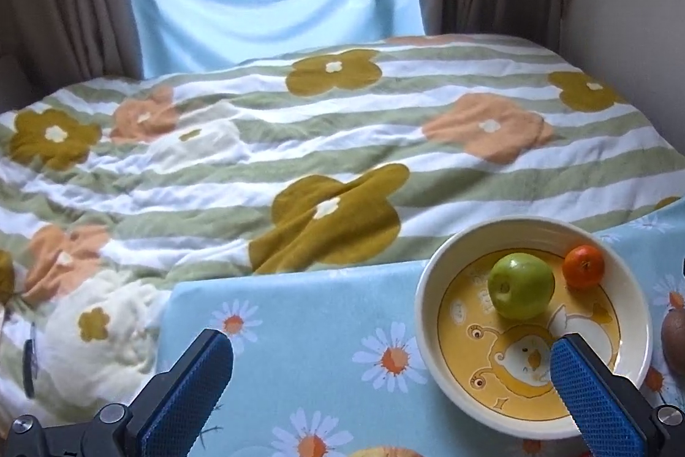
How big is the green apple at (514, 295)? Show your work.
Real size ≈ 5.3 cm
Edges: (504, 317), (535, 256)
Size in pixels = sqrt((535 - 504)^2 + (317 - 256)^2) = 68 px
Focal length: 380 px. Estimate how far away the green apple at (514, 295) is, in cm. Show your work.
Depth = focal length * real size / size in pixels = 380 * 5.3 / 68 = 29.6 cm
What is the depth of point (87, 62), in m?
0.952
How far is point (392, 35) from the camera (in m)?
1.411
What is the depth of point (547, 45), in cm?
128.5
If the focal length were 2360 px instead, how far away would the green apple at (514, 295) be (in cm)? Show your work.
Depth = focal length * real size / size in pixels = 2360 * 5.3 / 68 = 183.9 cm
